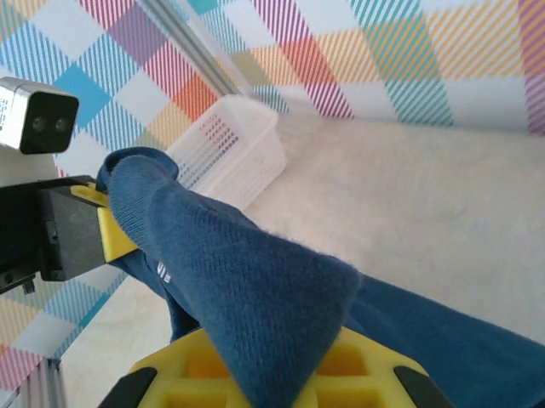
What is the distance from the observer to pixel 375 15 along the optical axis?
398mm

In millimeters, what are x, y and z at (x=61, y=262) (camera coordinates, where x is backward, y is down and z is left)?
(-218, 38, 136)

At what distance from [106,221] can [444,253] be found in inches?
13.22

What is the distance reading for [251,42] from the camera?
60.5 centimetres

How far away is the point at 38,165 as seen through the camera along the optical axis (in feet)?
0.74

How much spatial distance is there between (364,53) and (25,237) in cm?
44.3

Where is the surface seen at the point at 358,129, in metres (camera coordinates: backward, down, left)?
(-0.570, -0.129, -0.153)

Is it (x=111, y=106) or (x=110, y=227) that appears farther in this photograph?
(x=111, y=106)

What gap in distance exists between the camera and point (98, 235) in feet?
0.67

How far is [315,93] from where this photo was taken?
611 mm

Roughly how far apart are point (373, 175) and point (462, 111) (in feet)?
0.46

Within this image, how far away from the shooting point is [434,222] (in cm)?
39.2

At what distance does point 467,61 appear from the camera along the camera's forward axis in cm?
37.4

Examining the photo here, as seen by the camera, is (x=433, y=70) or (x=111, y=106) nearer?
(x=433, y=70)

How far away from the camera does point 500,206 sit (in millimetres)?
359

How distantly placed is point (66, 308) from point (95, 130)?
39.1 cm

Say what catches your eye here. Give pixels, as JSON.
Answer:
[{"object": "basket", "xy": [230, 153]}]

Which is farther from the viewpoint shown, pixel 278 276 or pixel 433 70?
pixel 433 70
